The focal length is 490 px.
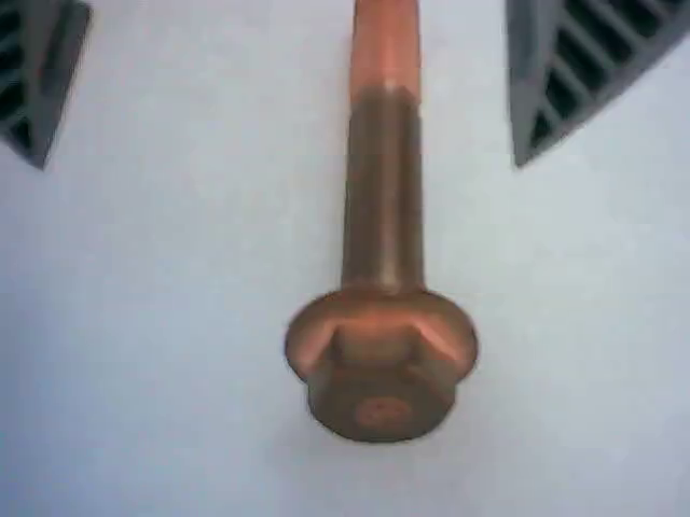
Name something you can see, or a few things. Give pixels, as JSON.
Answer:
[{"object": "bolt", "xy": [380, 323]}]

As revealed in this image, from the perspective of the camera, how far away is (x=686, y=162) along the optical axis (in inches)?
4.68
